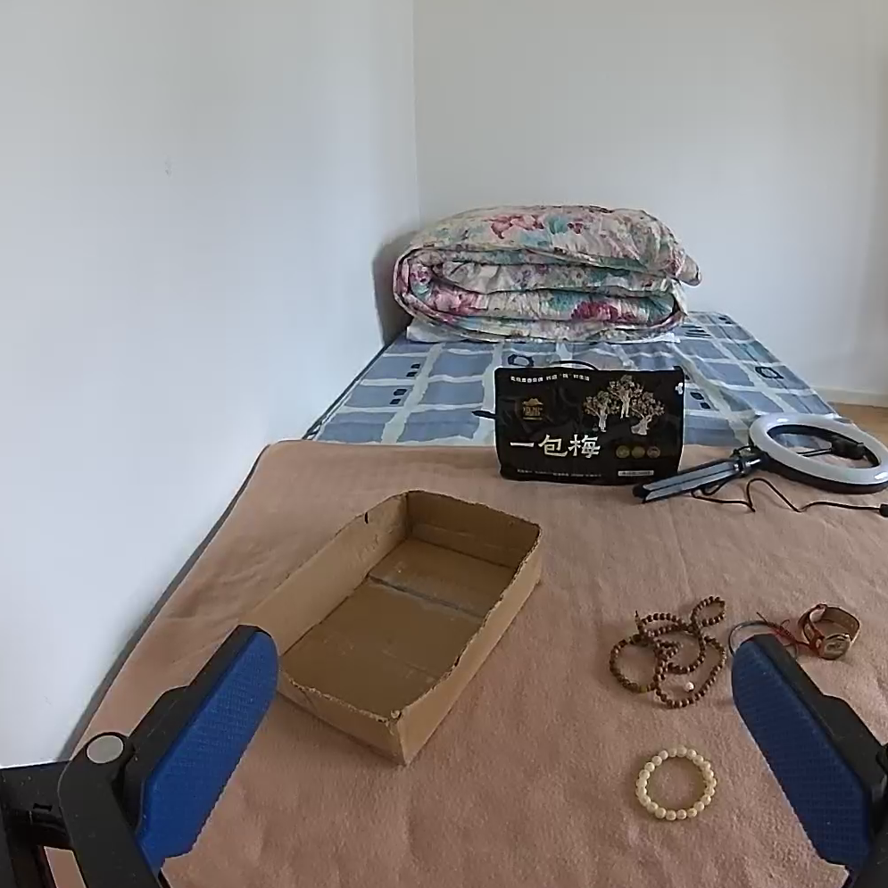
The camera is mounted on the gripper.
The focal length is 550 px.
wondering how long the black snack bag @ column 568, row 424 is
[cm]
Roughly 23.6 cm
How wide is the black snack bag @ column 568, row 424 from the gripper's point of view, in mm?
Roughly 148 mm
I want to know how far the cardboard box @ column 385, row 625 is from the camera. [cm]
Roughly 48.8 cm
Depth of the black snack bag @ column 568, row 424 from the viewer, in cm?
Roughly 68.2 cm
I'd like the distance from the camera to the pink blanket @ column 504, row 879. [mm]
Roughly 286 mm
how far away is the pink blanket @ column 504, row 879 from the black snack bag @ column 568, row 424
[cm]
Roughly 52.0 cm
